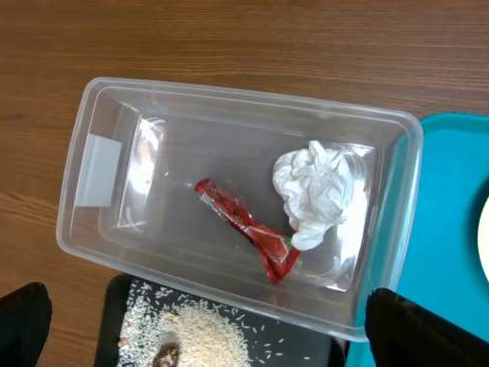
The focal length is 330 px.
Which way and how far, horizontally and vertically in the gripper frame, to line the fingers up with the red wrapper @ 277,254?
7.2 centimeters right and 15.0 centimeters down
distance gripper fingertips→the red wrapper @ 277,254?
roughly 27.0 centimeters
